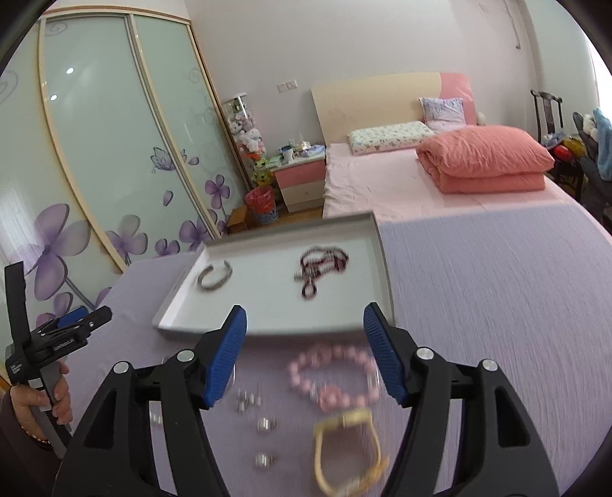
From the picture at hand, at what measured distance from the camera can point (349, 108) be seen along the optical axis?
173.4 cm

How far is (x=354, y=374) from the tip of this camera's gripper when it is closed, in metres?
0.119

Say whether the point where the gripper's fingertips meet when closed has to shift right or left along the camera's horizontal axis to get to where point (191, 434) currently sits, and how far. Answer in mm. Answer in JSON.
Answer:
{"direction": "left", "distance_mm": 29}

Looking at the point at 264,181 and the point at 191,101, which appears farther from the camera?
the point at 264,181

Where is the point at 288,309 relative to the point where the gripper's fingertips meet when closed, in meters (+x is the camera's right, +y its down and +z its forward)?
(-0.023, 0.041, 0.160)

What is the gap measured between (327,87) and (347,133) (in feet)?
1.493

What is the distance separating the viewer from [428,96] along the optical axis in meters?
1.527

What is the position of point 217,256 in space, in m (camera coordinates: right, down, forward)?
(-0.169, 0.017, 0.434)

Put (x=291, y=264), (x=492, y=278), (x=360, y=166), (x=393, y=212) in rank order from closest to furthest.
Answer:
(x=492, y=278)
(x=291, y=264)
(x=393, y=212)
(x=360, y=166)

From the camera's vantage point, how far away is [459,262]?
0.867 feet

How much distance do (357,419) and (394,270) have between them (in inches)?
7.81

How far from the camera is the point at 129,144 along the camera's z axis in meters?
0.982

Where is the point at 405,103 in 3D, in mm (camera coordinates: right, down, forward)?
(860, -1242, 1615)

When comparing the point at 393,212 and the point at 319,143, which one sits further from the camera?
the point at 319,143

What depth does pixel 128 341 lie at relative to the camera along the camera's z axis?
30.7 centimetres

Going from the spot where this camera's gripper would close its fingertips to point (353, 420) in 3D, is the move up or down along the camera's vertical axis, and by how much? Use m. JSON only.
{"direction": "down", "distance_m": 0.090}

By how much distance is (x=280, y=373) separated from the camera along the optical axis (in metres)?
0.220

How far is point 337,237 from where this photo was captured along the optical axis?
377 mm

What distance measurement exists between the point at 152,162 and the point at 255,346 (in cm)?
143.5

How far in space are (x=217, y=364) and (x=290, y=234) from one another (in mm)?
333

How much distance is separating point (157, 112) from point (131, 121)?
23.5 centimetres

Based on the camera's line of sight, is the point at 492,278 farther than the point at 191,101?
No

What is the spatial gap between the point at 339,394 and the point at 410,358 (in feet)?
0.482

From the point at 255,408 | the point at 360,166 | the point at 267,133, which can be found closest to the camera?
the point at 255,408

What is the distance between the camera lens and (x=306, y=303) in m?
0.288

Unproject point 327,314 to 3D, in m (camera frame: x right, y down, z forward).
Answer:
(0.026, 0.077, 0.267)

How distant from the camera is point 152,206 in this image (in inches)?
46.26
